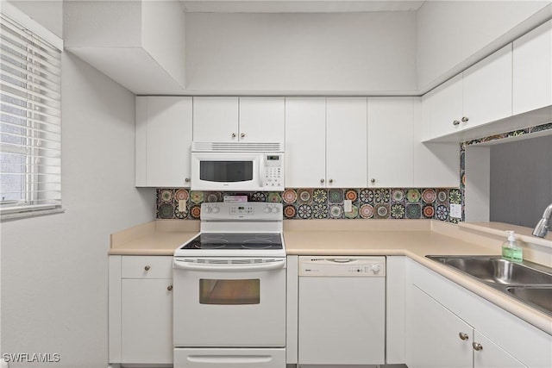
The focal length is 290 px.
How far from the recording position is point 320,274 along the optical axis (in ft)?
5.92

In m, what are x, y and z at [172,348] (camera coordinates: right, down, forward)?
(-0.67, 1.06, 1.84)

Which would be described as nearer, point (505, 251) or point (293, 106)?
point (505, 251)

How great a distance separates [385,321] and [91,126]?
2.13 m

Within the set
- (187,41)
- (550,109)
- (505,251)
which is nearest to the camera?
(550,109)

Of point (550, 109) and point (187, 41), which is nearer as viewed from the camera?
point (550, 109)

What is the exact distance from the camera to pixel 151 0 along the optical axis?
61.2 inches

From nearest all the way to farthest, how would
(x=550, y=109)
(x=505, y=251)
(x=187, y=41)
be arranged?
1. (x=550, y=109)
2. (x=505, y=251)
3. (x=187, y=41)

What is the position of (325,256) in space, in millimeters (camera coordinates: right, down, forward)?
(312, 456, 1812)

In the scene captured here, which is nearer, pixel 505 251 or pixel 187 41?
pixel 505 251

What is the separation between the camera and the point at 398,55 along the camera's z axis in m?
2.12

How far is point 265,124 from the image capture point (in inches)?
86.4

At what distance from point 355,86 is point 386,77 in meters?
0.24

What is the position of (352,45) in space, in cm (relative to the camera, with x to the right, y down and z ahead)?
(56, -102, 212)

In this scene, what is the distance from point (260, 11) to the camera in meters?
2.10

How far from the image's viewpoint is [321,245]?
1943mm

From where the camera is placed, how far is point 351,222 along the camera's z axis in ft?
8.09

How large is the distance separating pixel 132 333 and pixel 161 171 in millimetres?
1106

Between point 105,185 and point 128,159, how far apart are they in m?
0.34

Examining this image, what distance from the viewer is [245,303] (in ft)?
5.88

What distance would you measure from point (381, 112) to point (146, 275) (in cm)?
203

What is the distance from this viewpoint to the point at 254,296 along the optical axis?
1802mm

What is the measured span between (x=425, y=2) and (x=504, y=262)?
5.77ft
